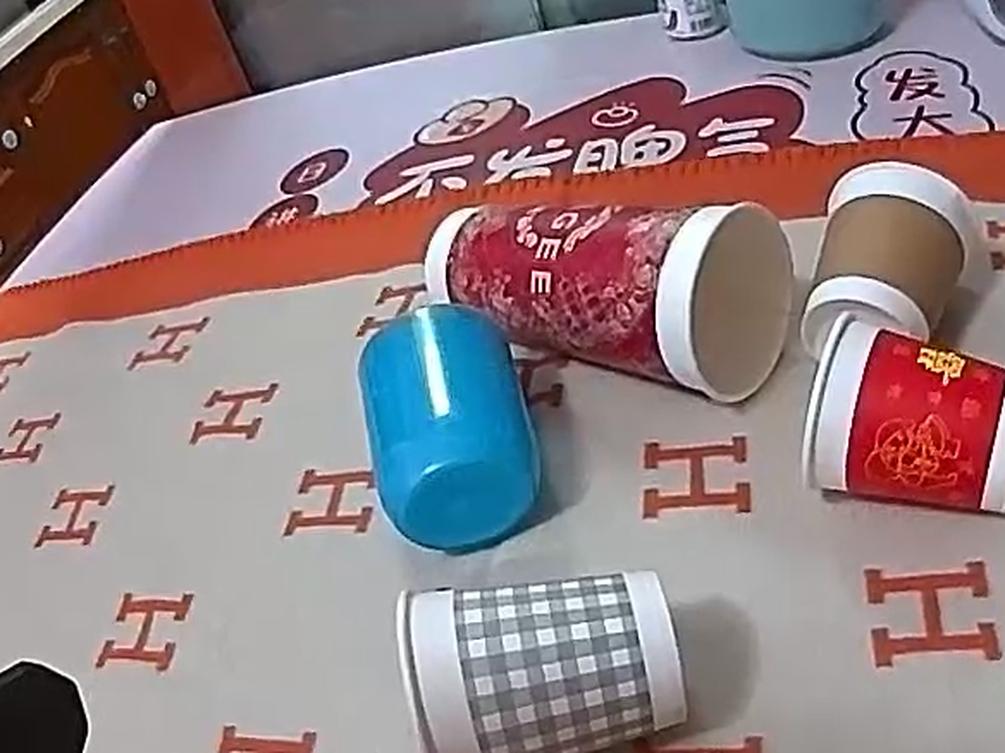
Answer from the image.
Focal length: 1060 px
Question: With x increasing to the right across the image, is the x-coordinate of the grey checked paper cup at (542, 681) greater than that of the brown cup at (885, 257)?
Answer: no

Question: Suppose the blue plastic cup at (448, 437) and the tall red patterned cup at (610, 286) switched positions. On which side of the tall red patterned cup at (610, 286) would the blue plastic cup at (448, 437) then be, right or left?
Answer: right

Question: Told to pick the object farther right in the photo, which should the robot choose: the blue plastic cup at (448, 437) or the tall red patterned cup at (610, 286)?
Answer: the tall red patterned cup

Question: To drop the brown cup at (885, 257) out of the shot soonest, which way should the camera pan, right or left?
Answer: left

